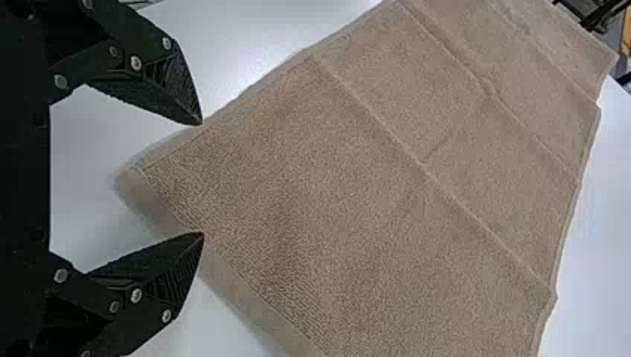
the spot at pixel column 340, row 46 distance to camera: 33.3 centimeters
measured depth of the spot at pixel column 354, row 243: 25.1 centimeters
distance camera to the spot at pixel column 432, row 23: 42.2 centimeters
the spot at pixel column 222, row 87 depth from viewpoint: 26.0 centimeters
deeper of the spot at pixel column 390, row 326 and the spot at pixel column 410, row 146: The spot at pixel column 410, row 146
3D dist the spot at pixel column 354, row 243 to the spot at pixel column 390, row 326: 6.5 centimeters
